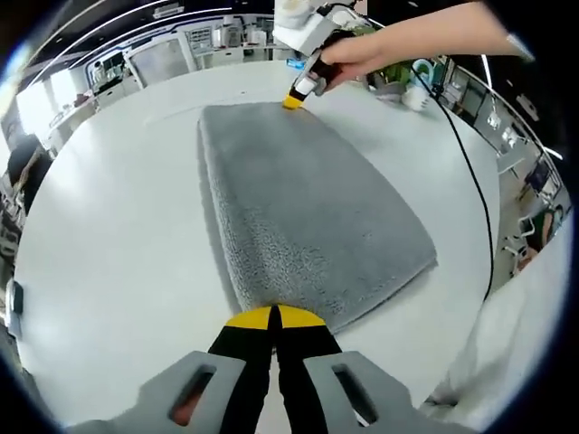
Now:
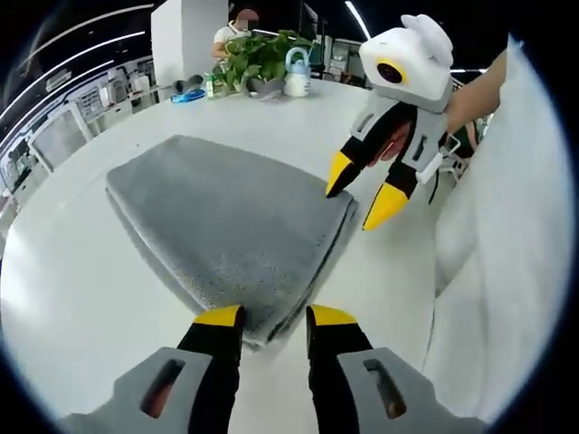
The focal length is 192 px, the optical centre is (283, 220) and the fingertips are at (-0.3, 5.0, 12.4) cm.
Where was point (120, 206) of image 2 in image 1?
[204, 146]
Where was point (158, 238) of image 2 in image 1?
[229, 198]
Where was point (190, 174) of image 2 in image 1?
[288, 145]
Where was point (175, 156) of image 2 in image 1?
[279, 120]
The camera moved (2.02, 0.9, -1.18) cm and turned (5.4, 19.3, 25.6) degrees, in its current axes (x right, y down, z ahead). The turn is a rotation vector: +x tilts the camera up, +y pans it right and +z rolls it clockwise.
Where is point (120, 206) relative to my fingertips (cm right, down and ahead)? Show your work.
Match in image 1: (204, 146)
Lens distortion: too large to triangulate
Depth by eye ≈ 17.4 cm
Right of the camera ≈ -20.2 cm
Down from the camera ≈ -1.7 cm
From the fingertips = (right, down, depth) - fingertips = (-20.2, -1.7, 17.4) - (-0.3, 5.0, 12.4) = (-19.9, -6.7, 5.0) cm
Would closing now pinch that exact spot? no
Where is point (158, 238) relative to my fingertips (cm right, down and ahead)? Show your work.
Match in image 1: (229, 198)
Lens distortion: too large to triangulate
Depth by eye ≈ 14.6 cm
Right of the camera ≈ -11.2 cm
Down from the camera ≈ 1.6 cm
From the fingertips = (right, down, depth) - fingertips = (-11.2, 1.6, 14.6) - (-0.3, 5.0, 12.4) = (-10.9, -3.4, 2.2) cm
Would closing now pinch that exact spot? no
